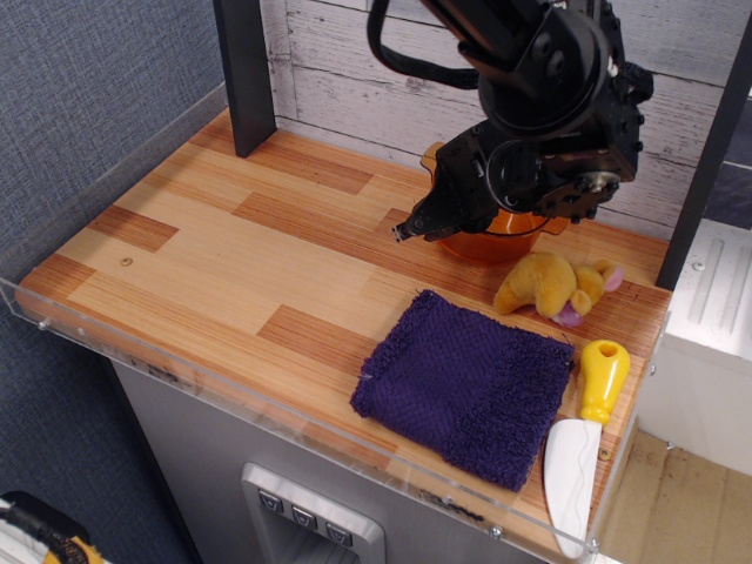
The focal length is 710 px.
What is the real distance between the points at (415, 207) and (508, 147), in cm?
9.3
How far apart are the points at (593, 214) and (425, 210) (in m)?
0.095
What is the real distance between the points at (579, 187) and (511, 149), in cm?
6.2
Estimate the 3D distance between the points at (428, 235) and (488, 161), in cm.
9.4
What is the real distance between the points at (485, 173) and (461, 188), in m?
0.035
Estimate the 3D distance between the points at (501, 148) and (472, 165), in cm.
1.9
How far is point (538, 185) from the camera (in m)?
0.350
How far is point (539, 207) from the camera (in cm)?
36.1
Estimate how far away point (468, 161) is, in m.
0.396
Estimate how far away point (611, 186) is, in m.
0.322
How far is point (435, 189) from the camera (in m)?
0.416
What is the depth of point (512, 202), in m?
0.380
